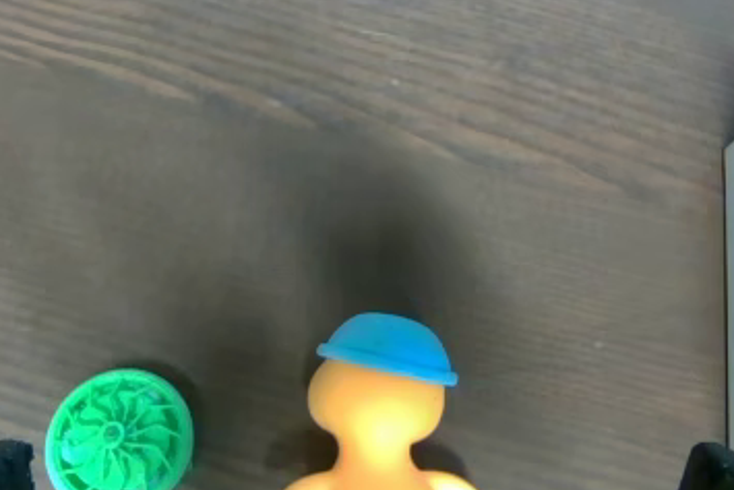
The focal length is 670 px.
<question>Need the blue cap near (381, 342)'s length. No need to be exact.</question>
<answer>4 cm.</answer>
